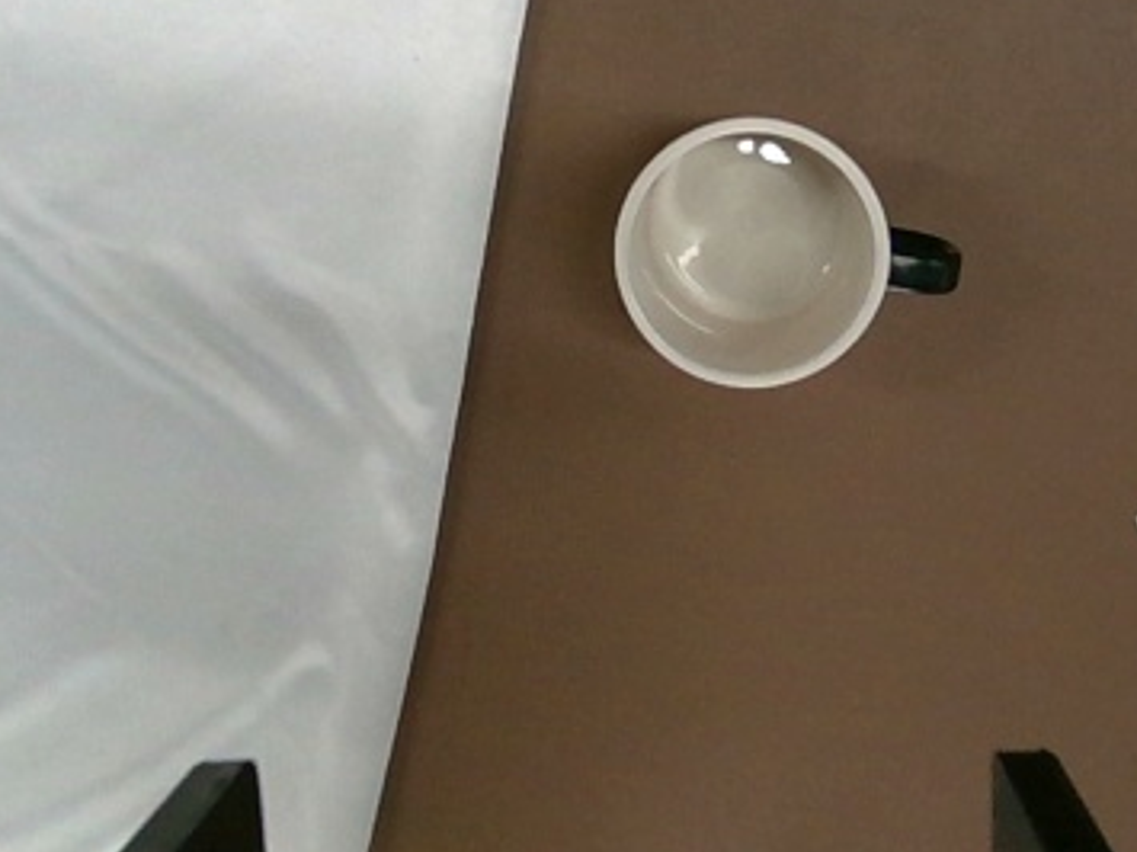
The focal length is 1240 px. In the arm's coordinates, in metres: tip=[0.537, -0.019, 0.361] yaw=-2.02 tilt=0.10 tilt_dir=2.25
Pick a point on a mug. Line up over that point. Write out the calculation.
Mug: at (757, 251)
Spot straight below the gripper: (714, 287)
Gap right in the image: about 0.018 m
Gap up in the image: about 0.014 m
Image right, in the arm's axes = (cos(yaw), sin(yaw)) = (cos(-2.02), sin(-2.02)) = (-0.434, -0.901)
Image up, in the arm's axes = (-sin(yaw), cos(yaw)) = (0.901, -0.434)
Move = gap right * image right + gap up * image up = 0.018 * (-0.434, -0.901) + 0.014 * (0.901, -0.434) = (0.005, -0.022) m
Goal = tip + move = (0.537, -0.019) + (0.005, -0.022) = (0.542, -0.041) m
Length of the move = sqrt(0.005^2 + (-0.022)^2) = 0.023 m
Lined up already (within 0.02 m)? 0.023 >= 0.02, so no
